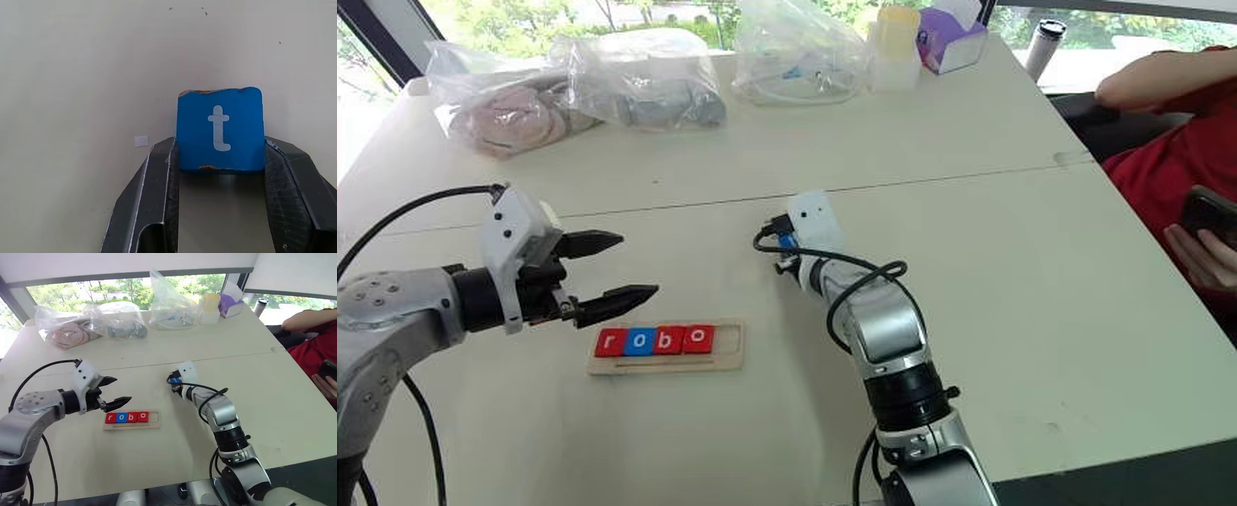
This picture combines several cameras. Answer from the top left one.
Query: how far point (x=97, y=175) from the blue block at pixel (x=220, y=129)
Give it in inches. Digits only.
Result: 2.0
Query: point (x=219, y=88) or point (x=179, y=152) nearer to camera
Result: point (x=179, y=152)
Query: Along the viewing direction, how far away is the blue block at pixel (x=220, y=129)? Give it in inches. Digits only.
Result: 3.8
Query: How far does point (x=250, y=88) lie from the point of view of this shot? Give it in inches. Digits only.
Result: 4.0
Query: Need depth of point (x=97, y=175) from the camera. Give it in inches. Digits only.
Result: 4.1
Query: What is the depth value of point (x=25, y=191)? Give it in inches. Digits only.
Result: 4.0
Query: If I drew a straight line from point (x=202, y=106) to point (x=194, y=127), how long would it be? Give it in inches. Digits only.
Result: 0.4
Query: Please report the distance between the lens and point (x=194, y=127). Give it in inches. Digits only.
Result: 3.9
